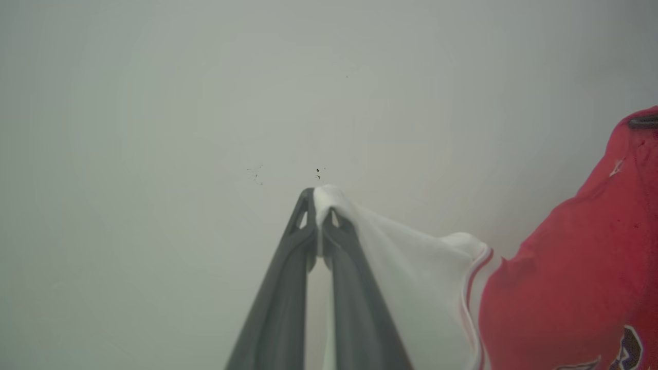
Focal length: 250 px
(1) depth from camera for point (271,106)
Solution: 16.1 in.
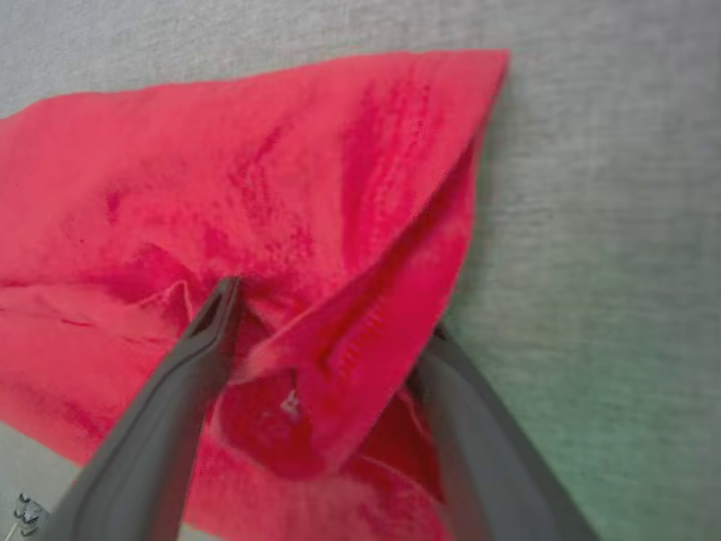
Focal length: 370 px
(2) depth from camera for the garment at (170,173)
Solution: 4.4 in.
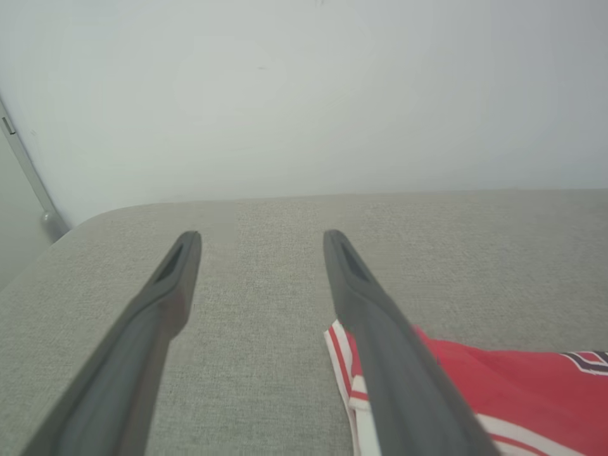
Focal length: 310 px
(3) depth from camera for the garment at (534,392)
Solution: 7.9 in.
